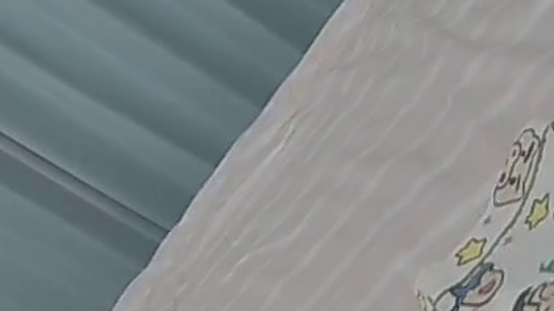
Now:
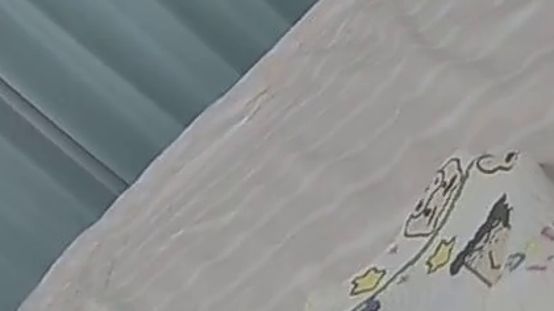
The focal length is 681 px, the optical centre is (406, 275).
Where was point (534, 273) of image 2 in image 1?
out of view
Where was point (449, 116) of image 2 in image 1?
[506, 96]
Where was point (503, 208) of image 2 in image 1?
out of view
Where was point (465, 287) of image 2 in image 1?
out of view
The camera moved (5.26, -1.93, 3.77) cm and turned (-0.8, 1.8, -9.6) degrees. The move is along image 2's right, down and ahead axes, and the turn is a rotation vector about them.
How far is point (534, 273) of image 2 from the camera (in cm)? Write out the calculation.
Same point in image 1: out of view, so can't triangulate
Depth by eye ≈ 24.6 cm
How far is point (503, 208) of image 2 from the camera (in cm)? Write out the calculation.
Same point in image 1: out of view, so can't triangulate
Depth by eye ≈ 31.7 cm
